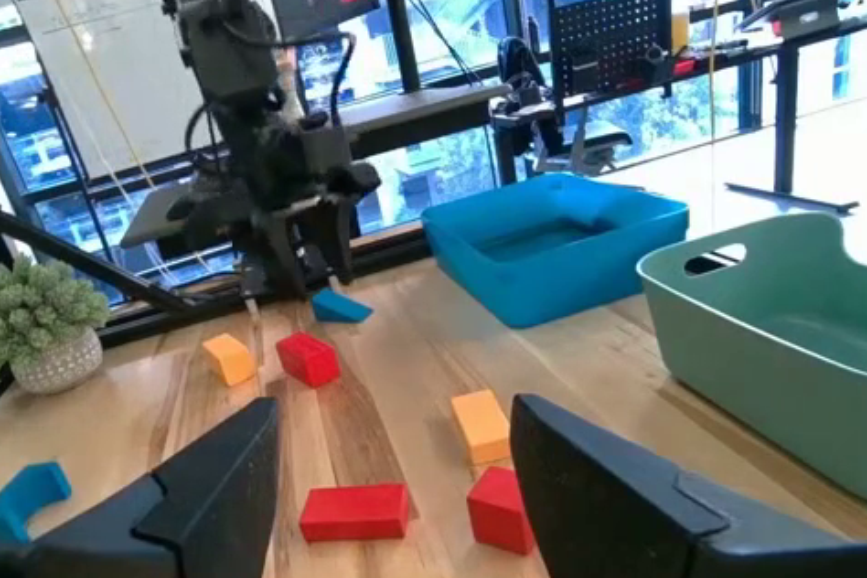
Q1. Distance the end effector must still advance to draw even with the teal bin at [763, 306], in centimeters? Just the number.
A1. 30.5

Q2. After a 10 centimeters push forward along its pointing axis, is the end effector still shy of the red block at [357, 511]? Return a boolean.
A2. true

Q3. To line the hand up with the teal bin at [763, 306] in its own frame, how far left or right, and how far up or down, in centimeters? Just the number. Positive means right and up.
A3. (28.9, -8.5)

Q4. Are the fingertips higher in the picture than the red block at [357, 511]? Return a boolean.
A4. true

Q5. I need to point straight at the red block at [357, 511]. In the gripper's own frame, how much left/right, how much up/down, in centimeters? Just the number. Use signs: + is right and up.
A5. (-0.5, -16.7)

